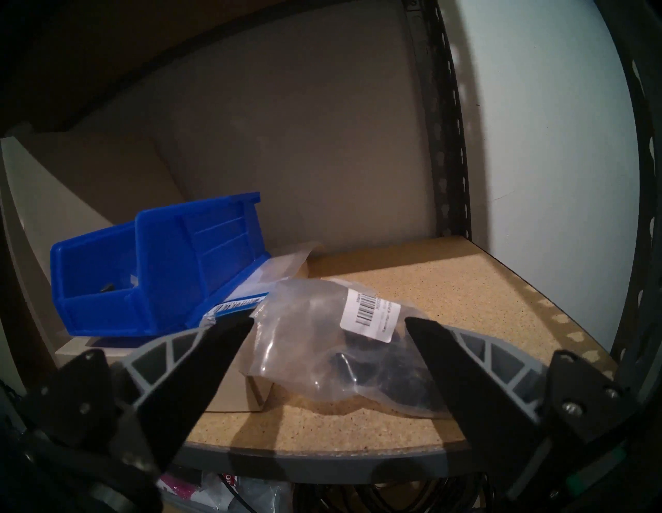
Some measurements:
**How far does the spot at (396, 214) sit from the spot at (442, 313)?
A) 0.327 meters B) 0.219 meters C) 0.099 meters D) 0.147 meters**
B

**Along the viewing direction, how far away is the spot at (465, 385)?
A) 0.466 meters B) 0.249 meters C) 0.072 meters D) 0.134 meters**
C

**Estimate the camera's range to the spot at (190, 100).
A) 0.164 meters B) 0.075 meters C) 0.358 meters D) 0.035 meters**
C

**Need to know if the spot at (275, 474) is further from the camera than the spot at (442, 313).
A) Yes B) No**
B

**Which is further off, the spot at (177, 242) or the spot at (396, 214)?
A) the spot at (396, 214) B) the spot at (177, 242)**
A

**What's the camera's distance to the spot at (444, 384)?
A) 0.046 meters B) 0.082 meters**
B

